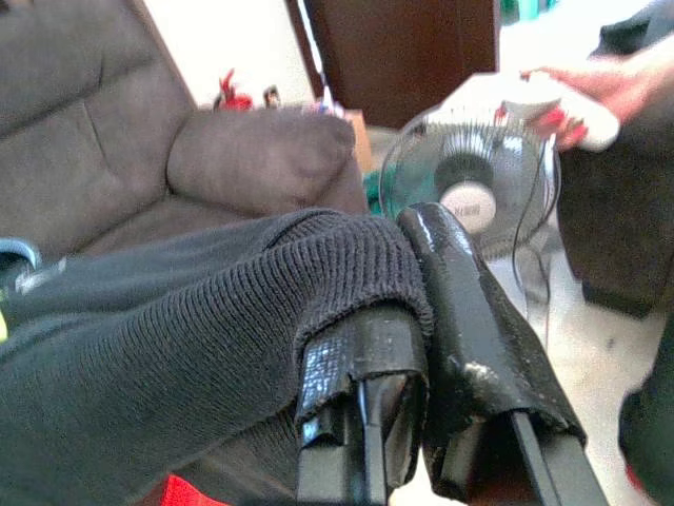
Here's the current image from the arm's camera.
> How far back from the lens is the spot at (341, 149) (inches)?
~35.2 in
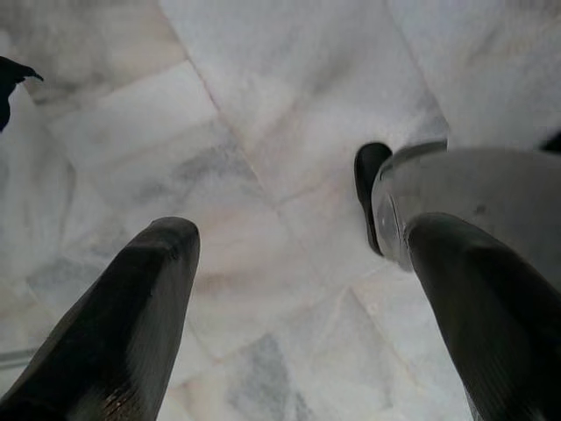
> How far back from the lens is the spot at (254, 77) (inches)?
~23.5 in
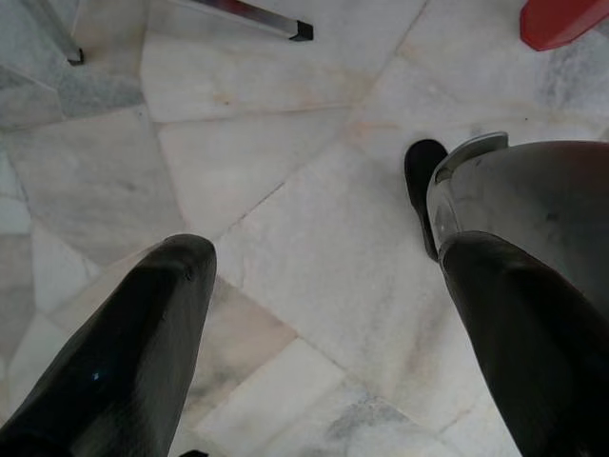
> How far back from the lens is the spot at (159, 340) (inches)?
~2.5 in
